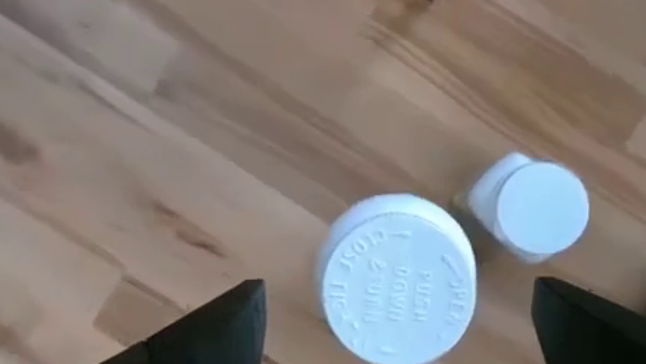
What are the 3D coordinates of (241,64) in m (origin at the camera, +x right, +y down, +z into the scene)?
(-0.047, -0.069, 0.295)

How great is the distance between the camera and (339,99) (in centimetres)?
28.6

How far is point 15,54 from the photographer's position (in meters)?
0.316

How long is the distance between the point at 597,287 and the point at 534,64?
0.136 meters

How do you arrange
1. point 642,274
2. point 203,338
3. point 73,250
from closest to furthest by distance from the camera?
point 203,338
point 642,274
point 73,250

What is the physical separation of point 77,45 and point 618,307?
0.324 metres

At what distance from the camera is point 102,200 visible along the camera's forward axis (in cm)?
30.5

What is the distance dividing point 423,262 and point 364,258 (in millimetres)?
19

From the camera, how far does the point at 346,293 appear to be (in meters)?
0.154

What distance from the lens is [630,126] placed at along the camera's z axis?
0.266 m

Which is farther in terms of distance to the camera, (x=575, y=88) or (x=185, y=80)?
(x=185, y=80)

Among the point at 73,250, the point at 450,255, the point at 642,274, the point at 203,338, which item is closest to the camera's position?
the point at 203,338

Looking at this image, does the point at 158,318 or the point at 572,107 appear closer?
the point at 572,107

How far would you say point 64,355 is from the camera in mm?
305

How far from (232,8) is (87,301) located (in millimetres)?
200

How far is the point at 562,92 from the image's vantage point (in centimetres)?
26.9

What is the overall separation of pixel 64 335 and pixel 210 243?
111 mm

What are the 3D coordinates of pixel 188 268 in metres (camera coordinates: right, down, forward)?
(-0.081, 0.053, 0.296)

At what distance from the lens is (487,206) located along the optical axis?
0.211m

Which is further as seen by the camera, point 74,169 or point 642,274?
point 74,169

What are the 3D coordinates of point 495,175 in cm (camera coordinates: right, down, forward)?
(8.1, -0.3, 21.7)

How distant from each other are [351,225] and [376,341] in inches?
1.54

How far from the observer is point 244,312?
0.088 metres
